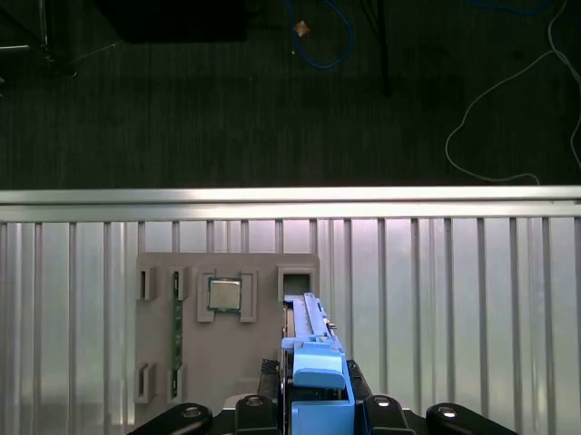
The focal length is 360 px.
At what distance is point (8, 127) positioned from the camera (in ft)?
4.01

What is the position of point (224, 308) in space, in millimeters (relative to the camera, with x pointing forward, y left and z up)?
(391, 72, -95)

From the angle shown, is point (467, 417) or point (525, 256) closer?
point (467, 417)

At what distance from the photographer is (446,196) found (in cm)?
42.1

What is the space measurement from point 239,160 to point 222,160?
5.6cm

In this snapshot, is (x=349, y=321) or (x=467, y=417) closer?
(x=467, y=417)

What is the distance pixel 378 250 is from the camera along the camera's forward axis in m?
0.42

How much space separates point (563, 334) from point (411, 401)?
0.20m

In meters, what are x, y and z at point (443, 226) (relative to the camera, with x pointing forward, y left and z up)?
(0.422, -0.180, -0.005)

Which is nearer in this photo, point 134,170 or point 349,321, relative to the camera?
point 349,321

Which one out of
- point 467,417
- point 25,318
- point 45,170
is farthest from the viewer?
point 45,170

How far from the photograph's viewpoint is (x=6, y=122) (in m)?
1.22

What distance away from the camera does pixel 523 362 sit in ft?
1.37

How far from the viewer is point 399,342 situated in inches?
16.33

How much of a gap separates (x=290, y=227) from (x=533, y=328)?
1.022 ft

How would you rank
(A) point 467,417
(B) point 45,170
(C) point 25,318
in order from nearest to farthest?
1. (A) point 467,417
2. (C) point 25,318
3. (B) point 45,170

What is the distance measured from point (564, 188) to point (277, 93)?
39.23 inches

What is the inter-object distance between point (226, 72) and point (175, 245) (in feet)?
3.30

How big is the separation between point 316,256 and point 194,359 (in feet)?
0.58

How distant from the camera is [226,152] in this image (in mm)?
1239

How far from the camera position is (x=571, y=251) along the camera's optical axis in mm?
424

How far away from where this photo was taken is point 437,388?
0.41 meters

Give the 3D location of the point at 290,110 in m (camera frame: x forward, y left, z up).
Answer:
(1.252, -0.001, 0.390)
